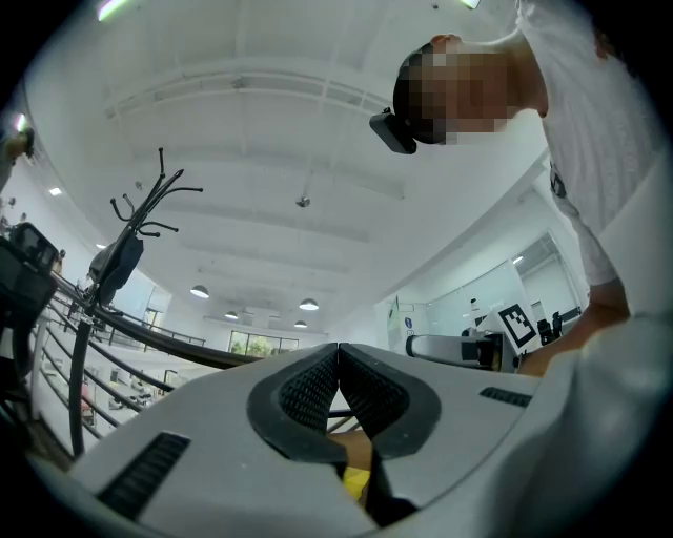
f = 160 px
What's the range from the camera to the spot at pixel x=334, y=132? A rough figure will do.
7 feet
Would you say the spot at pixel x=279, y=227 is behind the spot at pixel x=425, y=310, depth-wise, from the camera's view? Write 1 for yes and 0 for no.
0
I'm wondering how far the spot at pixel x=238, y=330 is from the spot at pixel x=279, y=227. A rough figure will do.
19 feet
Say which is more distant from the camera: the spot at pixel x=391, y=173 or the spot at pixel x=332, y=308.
the spot at pixel x=332, y=308
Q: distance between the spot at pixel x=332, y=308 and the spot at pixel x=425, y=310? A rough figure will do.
13 feet
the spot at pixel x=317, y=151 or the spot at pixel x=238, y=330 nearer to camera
the spot at pixel x=317, y=151
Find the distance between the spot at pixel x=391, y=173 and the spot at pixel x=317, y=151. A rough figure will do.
5 feet
